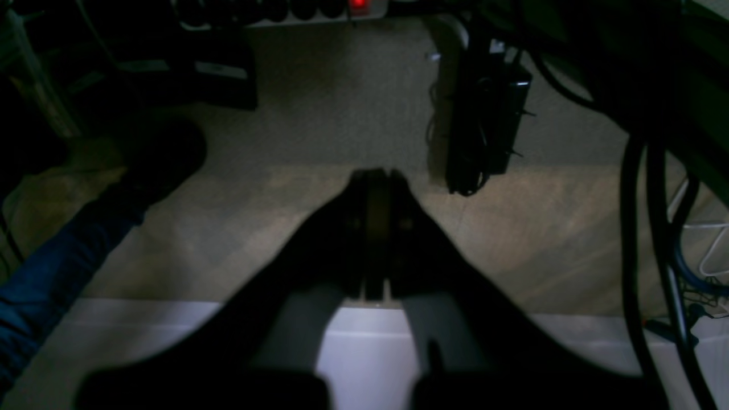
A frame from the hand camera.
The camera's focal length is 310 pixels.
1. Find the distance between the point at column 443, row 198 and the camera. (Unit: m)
0.669 m from the camera.
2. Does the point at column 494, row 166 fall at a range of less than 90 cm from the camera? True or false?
true
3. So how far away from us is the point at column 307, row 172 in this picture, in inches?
Depth: 25.0 in.
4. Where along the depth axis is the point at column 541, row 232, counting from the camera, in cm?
I'd estimate 72.6 cm.
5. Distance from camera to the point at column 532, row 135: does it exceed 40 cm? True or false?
true
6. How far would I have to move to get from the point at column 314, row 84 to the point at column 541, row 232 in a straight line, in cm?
Estimated: 59.9 cm.
